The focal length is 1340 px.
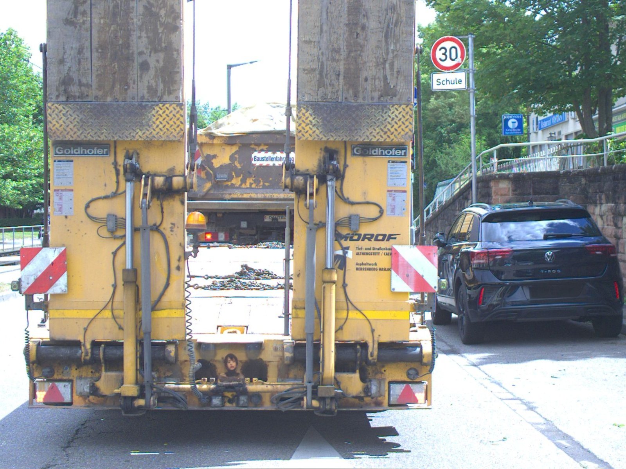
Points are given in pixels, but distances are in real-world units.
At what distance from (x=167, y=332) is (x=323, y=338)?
0.96 metres

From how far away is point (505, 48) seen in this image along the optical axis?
2576 cm

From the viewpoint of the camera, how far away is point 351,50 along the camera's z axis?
812 centimetres

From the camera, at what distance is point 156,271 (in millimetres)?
8131

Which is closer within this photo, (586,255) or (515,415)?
(515,415)

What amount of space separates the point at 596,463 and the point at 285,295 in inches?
119

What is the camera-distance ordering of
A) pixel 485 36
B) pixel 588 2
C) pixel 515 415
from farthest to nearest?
pixel 485 36
pixel 588 2
pixel 515 415

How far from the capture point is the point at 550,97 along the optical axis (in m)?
26.8

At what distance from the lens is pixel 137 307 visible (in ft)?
26.6

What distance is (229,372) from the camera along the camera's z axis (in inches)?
331

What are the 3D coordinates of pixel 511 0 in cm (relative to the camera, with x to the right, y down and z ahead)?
(374, -438, 2532)

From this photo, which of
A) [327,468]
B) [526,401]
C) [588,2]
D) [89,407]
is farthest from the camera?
[588,2]

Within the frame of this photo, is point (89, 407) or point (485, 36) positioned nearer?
point (89, 407)

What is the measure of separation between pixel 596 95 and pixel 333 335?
1819 centimetres

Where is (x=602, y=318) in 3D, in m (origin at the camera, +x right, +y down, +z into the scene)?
(3.22, 0.93, 14.97)

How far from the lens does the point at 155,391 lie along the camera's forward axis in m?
8.14

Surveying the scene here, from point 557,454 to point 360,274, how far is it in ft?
5.44

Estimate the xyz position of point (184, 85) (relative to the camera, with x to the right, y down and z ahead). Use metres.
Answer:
(-0.77, -0.89, 8.04)

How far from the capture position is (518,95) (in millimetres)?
25589

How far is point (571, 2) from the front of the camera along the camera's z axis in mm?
24461

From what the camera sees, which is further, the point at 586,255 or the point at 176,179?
the point at 586,255

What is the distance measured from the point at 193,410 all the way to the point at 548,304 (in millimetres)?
6829

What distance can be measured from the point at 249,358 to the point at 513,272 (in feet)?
21.1
